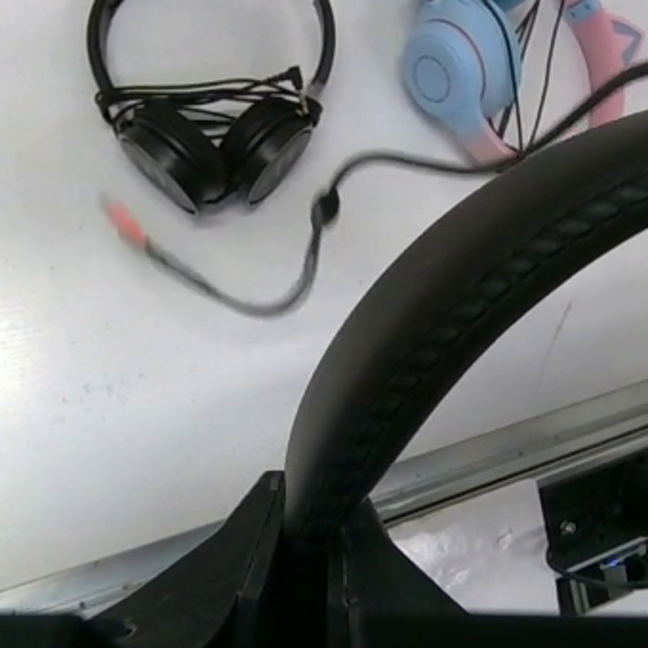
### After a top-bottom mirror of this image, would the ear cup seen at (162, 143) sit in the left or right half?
left

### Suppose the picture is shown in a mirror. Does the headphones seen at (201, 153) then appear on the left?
no

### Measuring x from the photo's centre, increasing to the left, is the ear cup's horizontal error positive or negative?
positive

